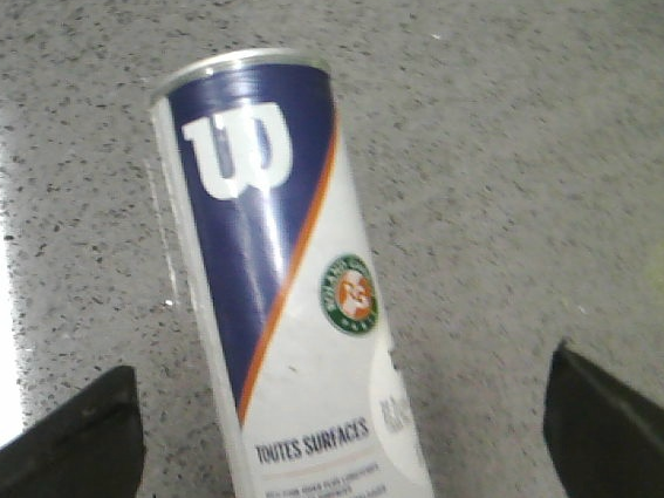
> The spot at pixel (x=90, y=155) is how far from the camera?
24.9cm
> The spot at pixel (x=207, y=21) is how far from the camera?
27.6cm
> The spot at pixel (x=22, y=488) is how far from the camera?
7.4cm
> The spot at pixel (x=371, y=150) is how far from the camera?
29.6cm
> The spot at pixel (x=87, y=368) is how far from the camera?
23.7cm
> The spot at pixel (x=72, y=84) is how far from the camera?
25.0cm
